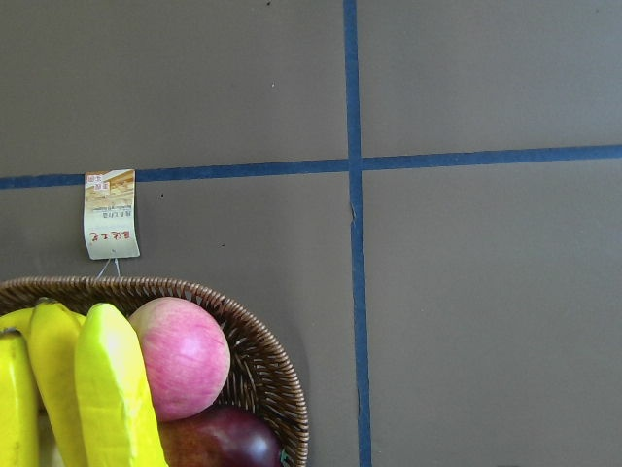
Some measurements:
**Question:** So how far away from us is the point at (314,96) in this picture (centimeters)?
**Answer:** approximately 35.6 centimeters

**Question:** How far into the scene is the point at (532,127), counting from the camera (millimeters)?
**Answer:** approximately 346 millimeters

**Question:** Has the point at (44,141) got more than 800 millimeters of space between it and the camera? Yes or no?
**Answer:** no

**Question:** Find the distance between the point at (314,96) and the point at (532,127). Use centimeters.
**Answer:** approximately 17.0 centimeters

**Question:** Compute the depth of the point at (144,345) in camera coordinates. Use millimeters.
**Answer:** approximately 287 millimeters

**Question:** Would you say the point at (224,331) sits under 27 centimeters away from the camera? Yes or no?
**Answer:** no

